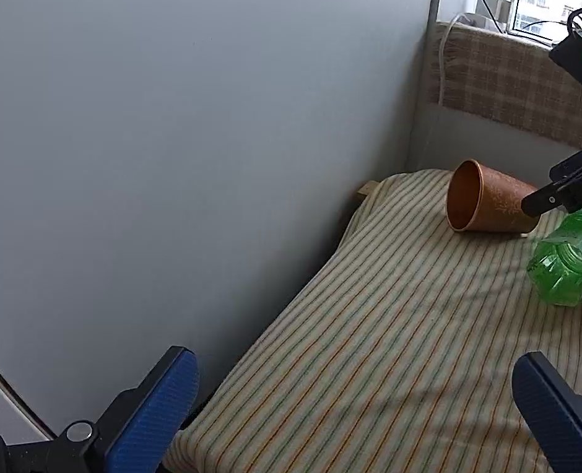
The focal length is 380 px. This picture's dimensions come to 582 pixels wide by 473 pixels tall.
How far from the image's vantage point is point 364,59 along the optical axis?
369mm

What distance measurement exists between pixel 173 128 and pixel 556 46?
0.779ft

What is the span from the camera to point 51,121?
0.480 ft

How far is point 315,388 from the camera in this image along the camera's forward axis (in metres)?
0.211

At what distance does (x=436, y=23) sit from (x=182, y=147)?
45.2cm

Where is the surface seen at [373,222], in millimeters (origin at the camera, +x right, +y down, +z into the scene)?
(79, -14, 363)

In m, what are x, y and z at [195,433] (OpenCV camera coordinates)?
(-0.059, 0.112, 0.196)

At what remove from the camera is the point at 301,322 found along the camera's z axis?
259 millimetres

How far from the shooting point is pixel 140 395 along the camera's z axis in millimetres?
85

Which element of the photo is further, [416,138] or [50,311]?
[416,138]

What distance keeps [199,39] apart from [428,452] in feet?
0.864

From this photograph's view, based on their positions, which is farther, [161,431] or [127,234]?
[127,234]

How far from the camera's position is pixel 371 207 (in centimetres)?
42.6

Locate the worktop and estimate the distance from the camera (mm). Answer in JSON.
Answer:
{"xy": [413, 411], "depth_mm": 192}

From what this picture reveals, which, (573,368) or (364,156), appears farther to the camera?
(364,156)

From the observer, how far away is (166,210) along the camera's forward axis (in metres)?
0.232

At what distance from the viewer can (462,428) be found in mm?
177

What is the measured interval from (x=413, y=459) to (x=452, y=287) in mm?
150
